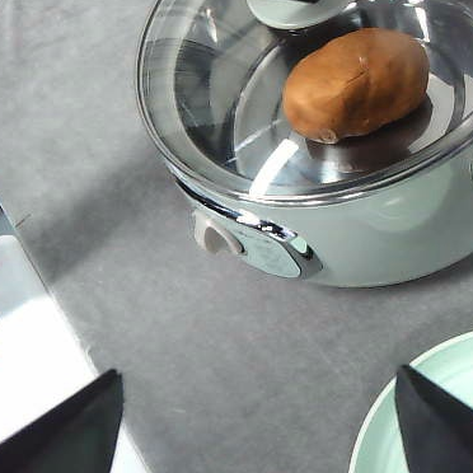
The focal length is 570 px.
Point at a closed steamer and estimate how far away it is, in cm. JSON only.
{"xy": [374, 200], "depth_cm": 27.9}
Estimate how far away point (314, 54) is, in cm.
36.3
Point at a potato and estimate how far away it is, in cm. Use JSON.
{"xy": [355, 84], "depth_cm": 34.3}
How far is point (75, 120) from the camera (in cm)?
58.2
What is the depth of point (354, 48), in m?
0.348
